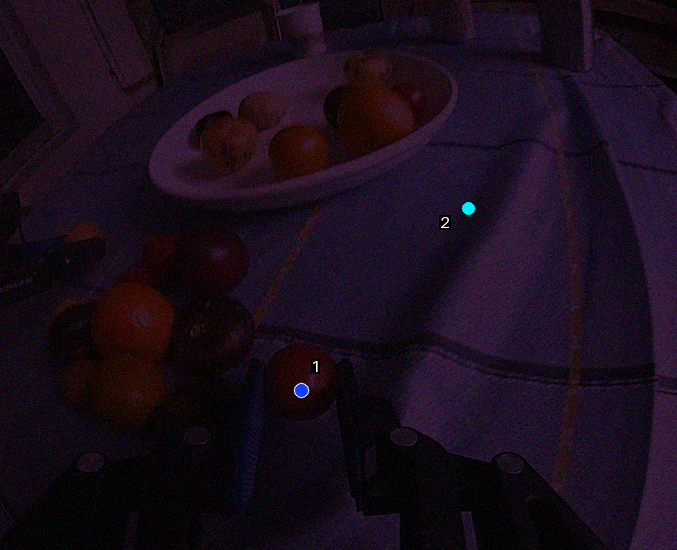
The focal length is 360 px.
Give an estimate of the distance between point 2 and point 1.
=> 13.7 cm
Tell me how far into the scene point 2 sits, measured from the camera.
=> 18.8 cm
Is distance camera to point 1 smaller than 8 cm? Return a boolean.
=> false
